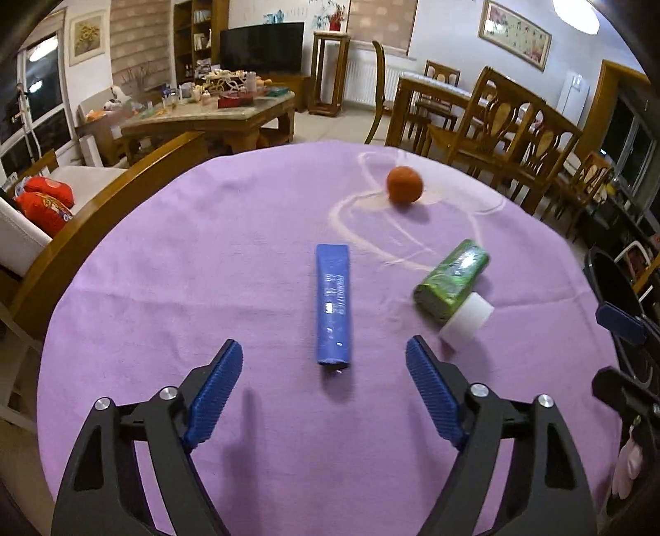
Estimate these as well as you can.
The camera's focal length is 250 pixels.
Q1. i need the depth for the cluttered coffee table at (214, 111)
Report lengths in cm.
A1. 123.2 cm

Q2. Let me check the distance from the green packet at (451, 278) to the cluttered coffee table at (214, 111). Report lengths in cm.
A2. 167.4 cm

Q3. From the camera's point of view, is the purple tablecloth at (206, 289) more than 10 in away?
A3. no

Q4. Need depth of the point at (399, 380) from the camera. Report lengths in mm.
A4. 128 mm

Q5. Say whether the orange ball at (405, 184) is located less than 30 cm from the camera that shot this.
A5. yes

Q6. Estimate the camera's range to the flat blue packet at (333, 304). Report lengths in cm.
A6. 14.4 cm

